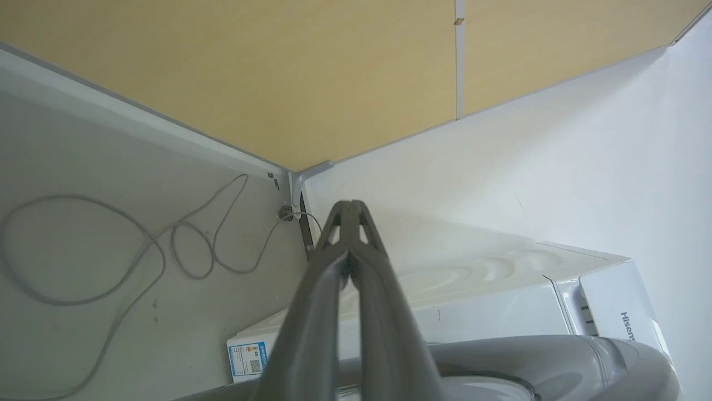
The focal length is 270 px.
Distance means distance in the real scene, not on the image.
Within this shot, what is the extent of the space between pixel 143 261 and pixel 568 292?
2.697ft

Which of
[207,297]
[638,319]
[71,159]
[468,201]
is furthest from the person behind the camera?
[468,201]

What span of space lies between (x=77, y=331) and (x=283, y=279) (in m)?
0.580

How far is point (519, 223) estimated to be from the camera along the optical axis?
0.902 metres

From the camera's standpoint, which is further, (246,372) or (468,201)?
(468,201)

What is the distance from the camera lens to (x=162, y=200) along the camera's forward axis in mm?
662

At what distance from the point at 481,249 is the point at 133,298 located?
3.196 ft

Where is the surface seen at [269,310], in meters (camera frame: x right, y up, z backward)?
(-0.264, -0.369, -0.853)

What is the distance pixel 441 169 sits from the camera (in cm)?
103.7

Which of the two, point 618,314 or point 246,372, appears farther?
point 246,372

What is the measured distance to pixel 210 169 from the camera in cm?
84.0

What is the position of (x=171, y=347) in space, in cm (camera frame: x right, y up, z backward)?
(-38.5, -32.7, -56.1)

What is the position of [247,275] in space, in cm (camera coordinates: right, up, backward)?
(-32.0, -25.1, -82.4)

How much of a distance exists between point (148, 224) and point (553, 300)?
2.721 ft

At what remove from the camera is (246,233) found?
2.896ft

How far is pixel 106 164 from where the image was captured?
0.567 meters

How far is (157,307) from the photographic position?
56.5cm

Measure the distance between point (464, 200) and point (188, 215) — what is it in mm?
883

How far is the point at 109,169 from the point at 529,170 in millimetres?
1177

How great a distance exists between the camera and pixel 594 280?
430mm

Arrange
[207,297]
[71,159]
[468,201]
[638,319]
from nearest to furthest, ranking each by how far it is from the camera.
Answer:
[638,319], [71,159], [207,297], [468,201]

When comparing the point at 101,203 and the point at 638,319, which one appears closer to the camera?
the point at 638,319

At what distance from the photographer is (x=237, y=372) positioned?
2.081ft
